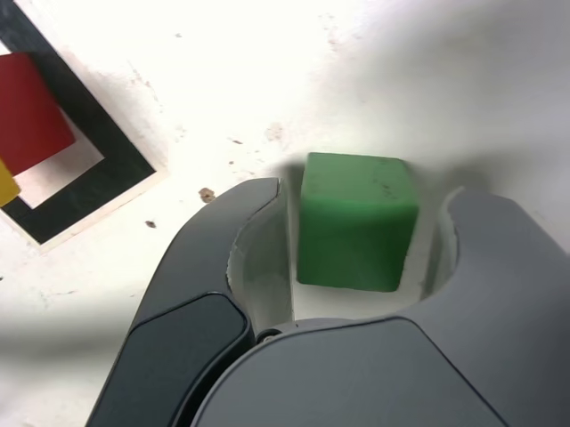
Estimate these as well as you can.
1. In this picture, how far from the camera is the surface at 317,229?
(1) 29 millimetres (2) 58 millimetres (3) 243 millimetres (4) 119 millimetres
(4)
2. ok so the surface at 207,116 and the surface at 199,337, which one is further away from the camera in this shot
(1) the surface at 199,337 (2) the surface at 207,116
(2)
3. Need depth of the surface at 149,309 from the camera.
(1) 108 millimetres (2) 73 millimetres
(2)
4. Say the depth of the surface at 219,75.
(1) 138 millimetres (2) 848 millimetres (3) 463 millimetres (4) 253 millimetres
(1)
